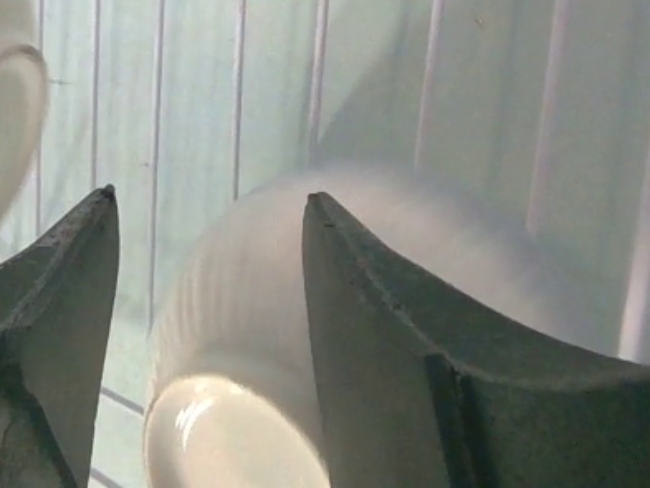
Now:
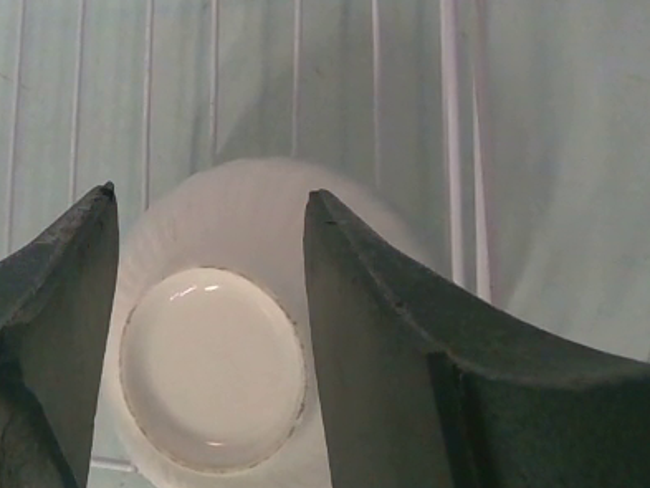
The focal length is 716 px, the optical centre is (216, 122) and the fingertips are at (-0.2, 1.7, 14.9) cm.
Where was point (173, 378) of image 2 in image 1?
out of view
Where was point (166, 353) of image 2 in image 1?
[199, 467]
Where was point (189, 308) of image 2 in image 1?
[216, 423]
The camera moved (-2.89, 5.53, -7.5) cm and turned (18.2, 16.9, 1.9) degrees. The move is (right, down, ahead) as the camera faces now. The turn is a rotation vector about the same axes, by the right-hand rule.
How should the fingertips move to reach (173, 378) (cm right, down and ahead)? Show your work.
In image 1: out of view, so can't triangulate
Estimated depth ≈ 19.0 cm
Right of the camera = (x − centre x) × depth ÷ focal length = (173 − 216) × 19.0 ÷ 716 = -1.1 cm
Down from the camera = (y − centre y) × depth ÷ focal length = (378 − 122) × 19.0 ÷ 716 = 6.8 cm
Offset = (right, down, depth) − fingertips = (-1.1, 6.8, 19.0) − (-0.2, 1.7, 14.9) = (-0.9, 5.1, 4.1) cm
Between the fingers? no
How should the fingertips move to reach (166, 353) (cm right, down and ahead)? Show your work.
In image 1: (199, 467)
Lens distortion: small
Without the rotation = (199, 467) rotated by (-18.2, -16.9, -1.9) degrees = (-36, 852)
Disparity in y = 852 − 353 = 499 px
Pixels from centre = 852 − 122 = 730 px
Depth = (focal length × move down − pixels from centre × move ahead) ÷ disparity = (716 × 5.53 − 730 × (-7.5)) ÷ 499 = (3959.48 − (-5475)) ÷ 499 = 9434.48 ÷ 499 = 18.9 cm
Right of the camera = (x − centre x) × depth ÷ focal length = (166 − 216) × 18.9 ÷ 716 = -1.3 cm
Down from the camera = (y − centre y) × depth ÷ focal length = (353 − 122) × 18.9 ÷ 716 = 6.1 cm
Offset = (right, down, depth) − fingertips = (-1.3, 6.1, 18.9) − (-0.2, 1.7, 14.9) = (-1.1, 4.4, 4.0) cm
Between the fingers? no
